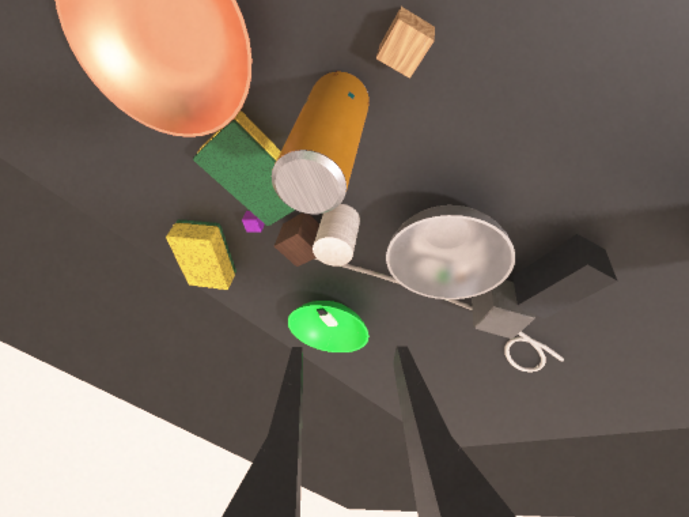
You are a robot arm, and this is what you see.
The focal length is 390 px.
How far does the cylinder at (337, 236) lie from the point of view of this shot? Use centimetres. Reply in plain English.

From the viewpoint of this photo, the cylinder at (337, 236) is 40.8 cm away.

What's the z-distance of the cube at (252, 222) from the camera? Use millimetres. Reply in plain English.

The cube at (252, 222) lies at roughly 459 mm from the camera.

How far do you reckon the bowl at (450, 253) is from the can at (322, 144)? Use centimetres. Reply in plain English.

The segment joining the bowl at (450, 253) and the can at (322, 144) has a length of 26.0 cm.

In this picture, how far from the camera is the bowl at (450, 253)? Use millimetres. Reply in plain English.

From the lens, the bowl at (450, 253) is about 467 mm away.

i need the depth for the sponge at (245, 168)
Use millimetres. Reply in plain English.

In this image, the depth of the sponge at (245, 168) is roughly 396 mm.

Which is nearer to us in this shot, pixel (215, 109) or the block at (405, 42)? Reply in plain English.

Looking at pixel (215, 109) and the block at (405, 42), what sits nearer the lens is the block at (405, 42).

